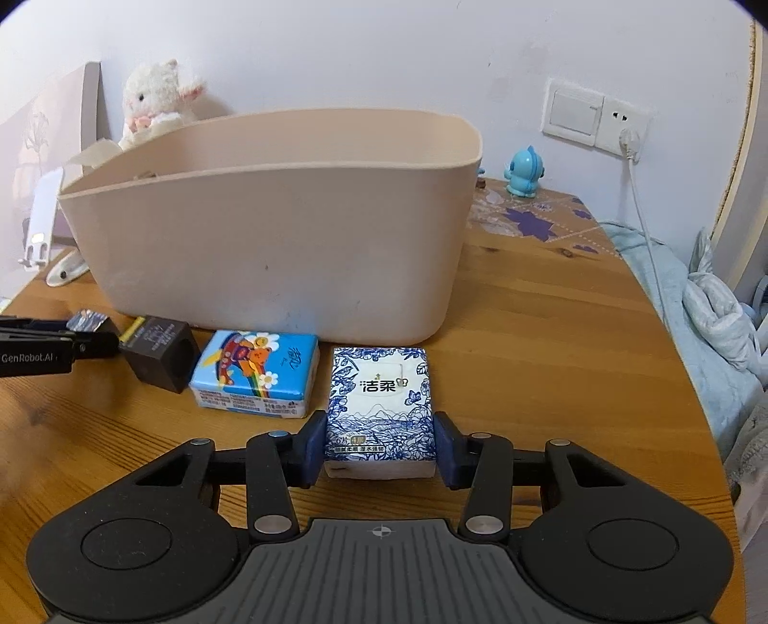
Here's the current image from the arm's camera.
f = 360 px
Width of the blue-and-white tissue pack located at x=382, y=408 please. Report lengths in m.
0.040 m

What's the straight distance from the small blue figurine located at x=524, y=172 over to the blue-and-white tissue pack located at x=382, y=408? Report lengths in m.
0.411 m

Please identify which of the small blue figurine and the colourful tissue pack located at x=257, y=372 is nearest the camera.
The colourful tissue pack

